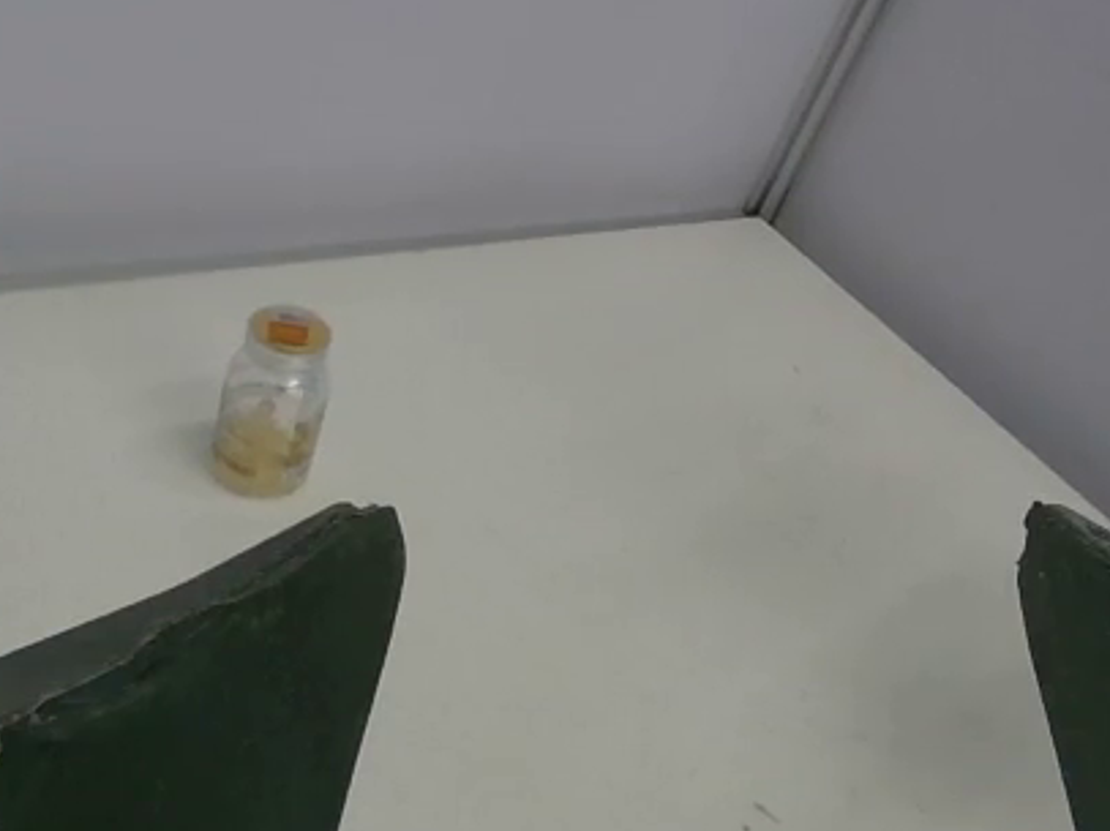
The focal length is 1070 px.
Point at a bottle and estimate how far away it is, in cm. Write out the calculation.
Pixel: (279, 380)
Endpoints: (225, 389), (323, 414)
Size in the image = sqrt((323 - 225)^2 + (414 - 389)^2) = 101 px
True size: about 4.8 cm
Depth = focal length * true size / size in the image = 1070 * 4.8 / 101 = 50.9 cm
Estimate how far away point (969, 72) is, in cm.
94.8
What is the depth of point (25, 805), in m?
0.071
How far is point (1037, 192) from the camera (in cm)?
92.7
